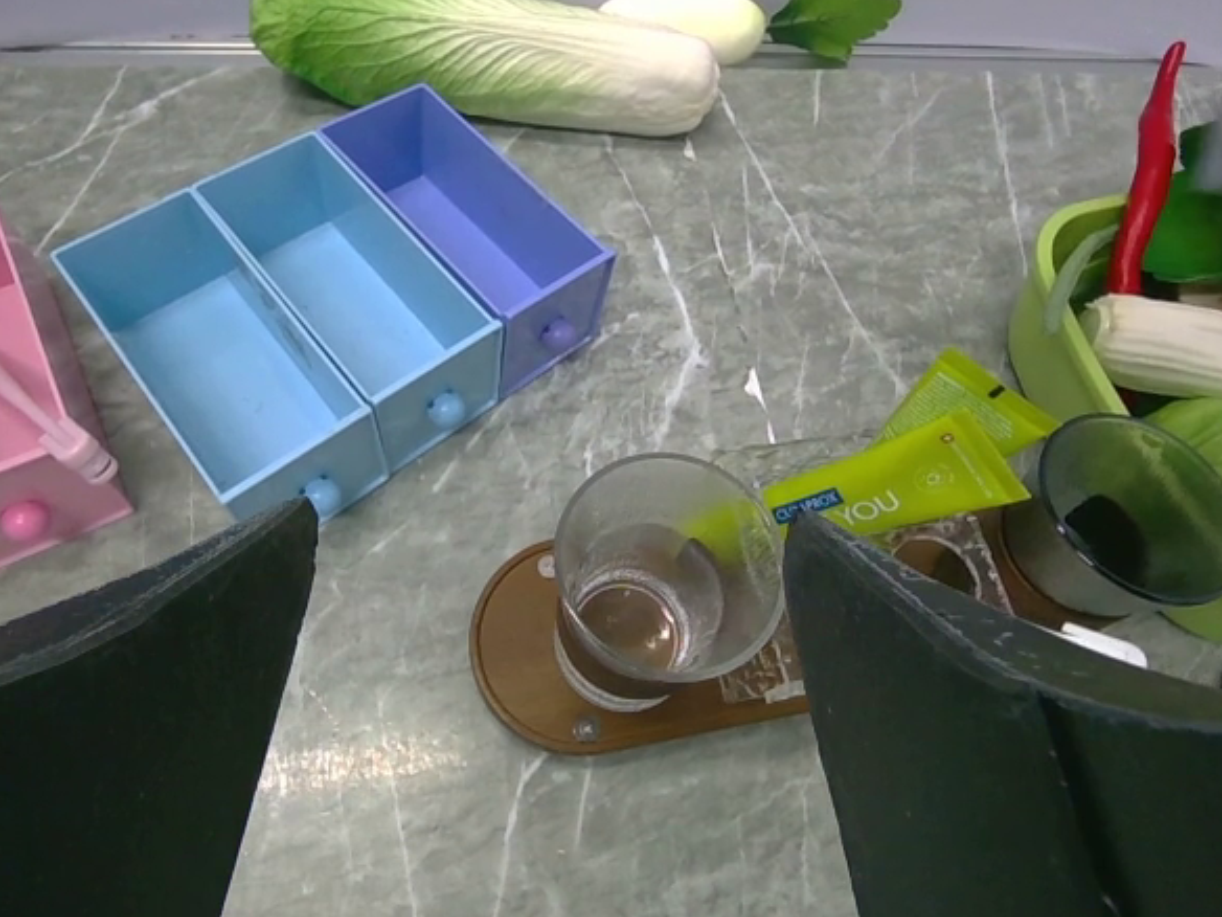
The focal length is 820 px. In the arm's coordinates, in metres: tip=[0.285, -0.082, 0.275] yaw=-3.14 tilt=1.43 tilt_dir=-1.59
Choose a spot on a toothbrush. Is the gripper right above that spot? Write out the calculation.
Toothbrush: at (65, 438)
Going straight down, the gripper lands at: (493, 763)
Offset right in the picture ≈ -0.185 m
Offset up in the picture ≈ 0.103 m
Picture right, in the arm's axes = (cos(yaw), sin(yaw)) = (cos(-3.14), sin(-3.14)) = (-1.000, -0.002)
Picture up, in the arm's axes = (-sin(yaw), cos(yaw)) = (0.002, -1.000)
Move = offset right · picture right + offset up · picture up = -0.185 · (-1.000, -0.002) + 0.103 · (0.002, -1.000) = (0.185, -0.103) m
Goal = tip + move = (0.285, -0.082) + (0.185, -0.103) = (0.470, -0.185) m
Length of the move = √(0.185² + (-0.103)²) = 0.212 m
Lined up (within 0.02 m)? 0.212 ≥ 0.02, so no
